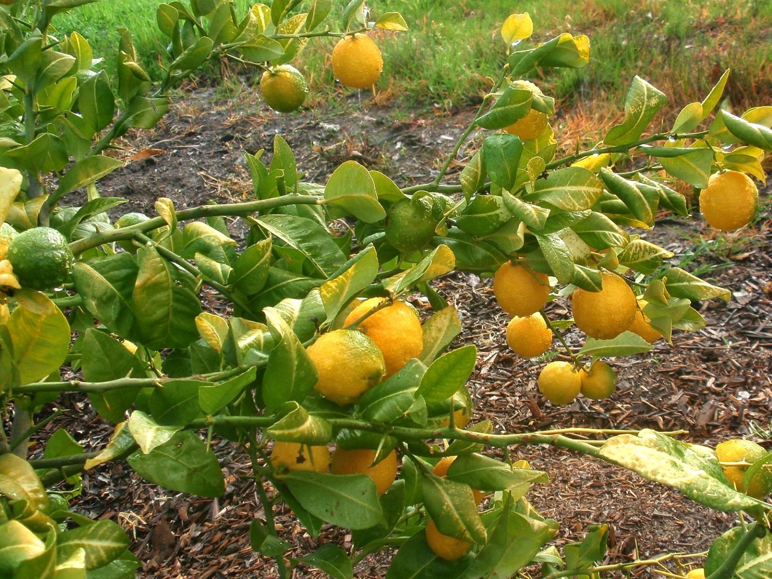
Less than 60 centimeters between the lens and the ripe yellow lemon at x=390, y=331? Nope.
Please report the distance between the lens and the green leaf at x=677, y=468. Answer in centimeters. 73.4 centimeters.
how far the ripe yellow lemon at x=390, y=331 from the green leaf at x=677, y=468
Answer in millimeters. 249 millimeters.
